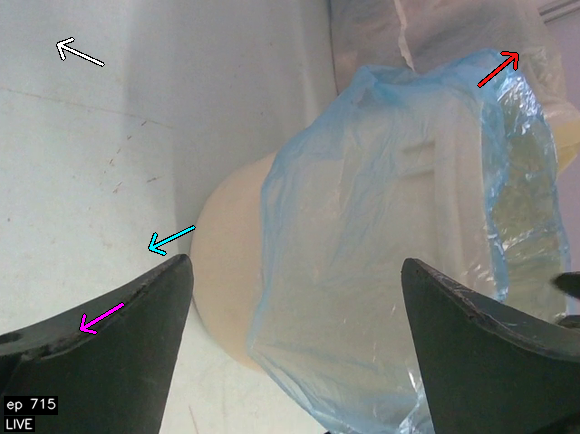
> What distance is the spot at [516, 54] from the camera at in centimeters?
approximately 41.4 centimetres
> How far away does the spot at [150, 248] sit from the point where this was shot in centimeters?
approximately 31.4 centimetres
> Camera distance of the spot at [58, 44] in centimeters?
approximately 28.2 centimetres
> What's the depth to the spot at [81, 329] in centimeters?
approximately 8.1 centimetres
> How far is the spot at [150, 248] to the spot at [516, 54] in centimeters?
approximately 42.3 centimetres
